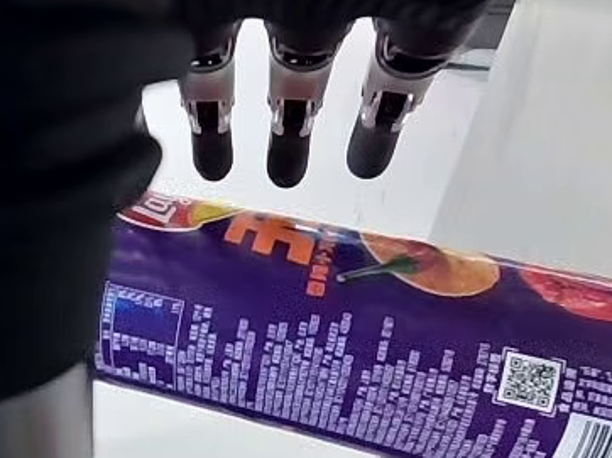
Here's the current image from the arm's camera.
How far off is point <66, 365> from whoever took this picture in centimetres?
around 5.9 centimetres
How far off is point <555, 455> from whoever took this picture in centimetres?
around 12.8 centimetres
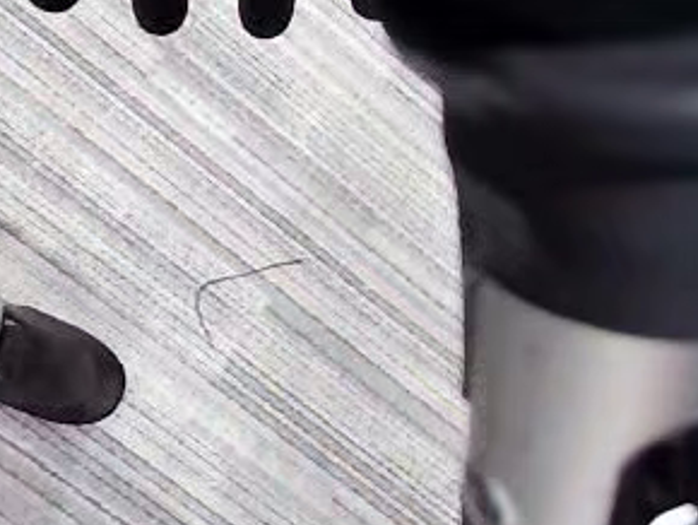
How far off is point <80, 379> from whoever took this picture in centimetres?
around 48.6 centimetres
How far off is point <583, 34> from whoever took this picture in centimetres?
around 6.5 centimetres
